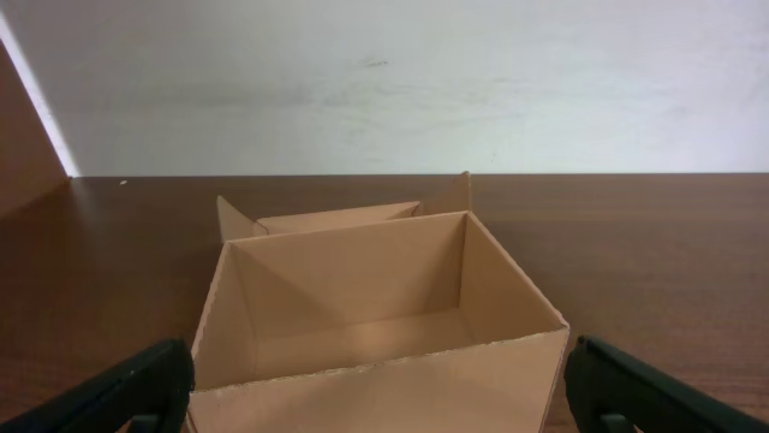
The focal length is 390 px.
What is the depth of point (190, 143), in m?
0.64
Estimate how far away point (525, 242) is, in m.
0.45
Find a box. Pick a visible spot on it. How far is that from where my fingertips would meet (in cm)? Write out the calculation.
Where the fingertips would meet: at (381, 355), depth ≈ 9.5 cm
Box: at (380, 330), depth ≈ 33.9 cm
Ahead = object depth - fingertip depth = 33.9 - 9.5 = 24.4 cm
Right of the fingertips ≈ -0.4 cm
Down from the fingertips ≈ 6.4 cm
Straight-line distance = sqrt(ahead^2 + right^2 + down^2) = sqrt(24.4^2 + (-0.4)^2 + 6.4^2) = 25.2 cm
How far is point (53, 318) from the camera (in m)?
0.37
